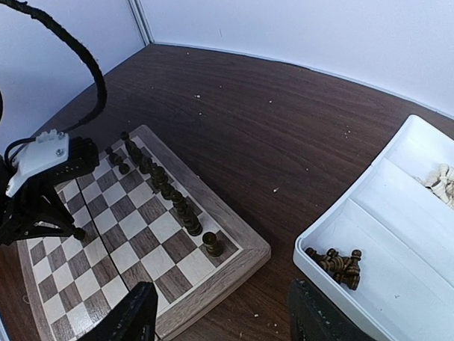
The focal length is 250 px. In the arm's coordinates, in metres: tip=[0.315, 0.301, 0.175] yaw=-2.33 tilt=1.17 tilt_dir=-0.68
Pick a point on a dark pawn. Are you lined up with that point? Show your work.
Dark pawn: pixel (213, 247)
Spot straight below the gripper: (254, 326)
Offset right in the picture ≈ -0.031 m
Offset up in the picture ≈ 0.075 m
Picture right, in the arm's axes = (cos(yaw), sin(yaw)) = (cos(-2.33), sin(-2.33)) = (-0.688, -0.725)
Picture up, in the arm's axes = (-sin(yaw), cos(yaw)) = (0.725, -0.688)
Move = offset right × picture right + offset up × picture up = -0.031 × (-0.688, -0.725) + 0.075 × (0.725, -0.688) = (0.076, -0.029) m
Goal = tip + move = (0.315, 0.301) + (0.076, -0.029) = (0.391, 0.272) m
Distance to move = √(0.076² + (-0.029)²) = 0.081 m
Lined up (within 0.02 m)? 0.081 ≥ 0.02, so no
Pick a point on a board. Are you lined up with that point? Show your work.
Board: pixel (137, 240)
Spot straight below the gripper: (254, 326)
Offset right in the picture ≈ -0.123 m
Offset up in the picture ≈ 0.094 m
Picture right, in the arm's axes = (cos(yaw), sin(yaw)) = (cos(-2.33), sin(-2.33)) = (-0.688, -0.725)
Picture up, in the arm's axes = (-sin(yaw), cos(yaw)) = (0.725, -0.688)
Move = offset right × picture right + offset up × picture up = -0.123 × (-0.688, -0.725) + 0.094 × (0.725, -0.688) = (0.153, 0.025) m
Goal = tip + move = (0.315, 0.301) + (0.153, 0.025) = (0.468, 0.326) m
Distance to move = √(0.153² + 0.025²) = 0.155 m
Lined up (within 0.02 m)? 0.155 ≥ 0.02, so no
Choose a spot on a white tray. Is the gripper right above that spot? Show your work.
White tray: pixel (387, 217)
Spot straight below the gripper: (254, 326)
Offset right in the picture ≈ 0.167 m
Offset up in the picture ≈ 0.095 m
Picture right, in the arm's axes = (cos(yaw), sin(yaw)) = (cos(-2.33), sin(-2.33)) = (-0.688, -0.725)
Picture up, in the arm's axes = (-sin(yaw), cos(yaw)) = (0.725, -0.688)
Move = offset right × picture right + offset up × picture up = 0.167 × (-0.688, -0.725) + 0.095 × (0.725, -0.688) = (-0.046, -0.186) m
Goal = tip + move = (0.315, 0.301) + (-0.046, -0.186) = (0.269, 0.115) m
Distance to move = √((-0.046)² + (-0.186)²) = 0.192 m
Lined up (within 0.02 m)? 0.192 ≥ 0.02, so no
